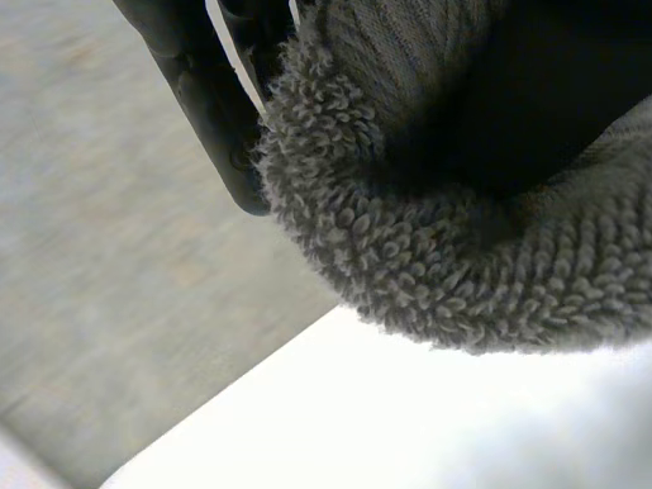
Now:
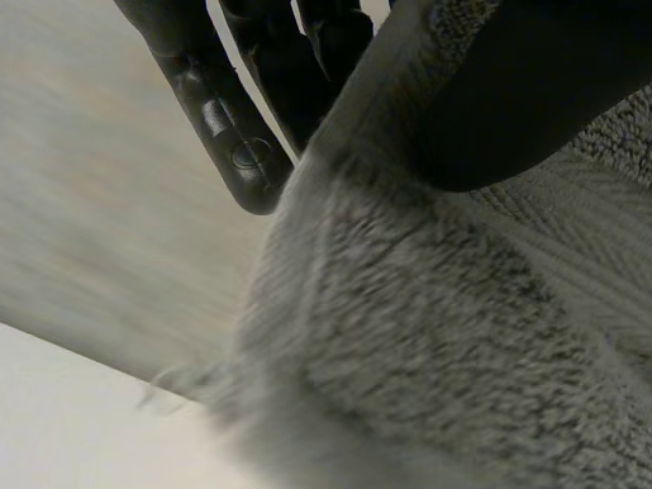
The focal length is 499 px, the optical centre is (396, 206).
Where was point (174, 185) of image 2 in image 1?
[52, 175]
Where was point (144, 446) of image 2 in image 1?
out of view
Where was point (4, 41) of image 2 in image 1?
out of view
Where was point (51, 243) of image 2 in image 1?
out of view
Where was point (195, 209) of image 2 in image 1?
[64, 206]
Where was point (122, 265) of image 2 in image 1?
out of view
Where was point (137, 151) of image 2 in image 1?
[30, 128]
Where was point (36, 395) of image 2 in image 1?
out of view
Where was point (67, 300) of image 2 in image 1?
out of view
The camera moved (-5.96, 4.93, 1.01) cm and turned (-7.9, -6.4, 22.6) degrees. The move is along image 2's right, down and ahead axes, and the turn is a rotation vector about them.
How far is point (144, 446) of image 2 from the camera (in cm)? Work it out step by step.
Same point in image 1: out of view, so can't triangulate
Estimated depth ≈ 49.7 cm
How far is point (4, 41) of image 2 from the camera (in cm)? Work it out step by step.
Same point in image 1: out of view, so can't triangulate
Estimated depth ≈ 49.6 cm
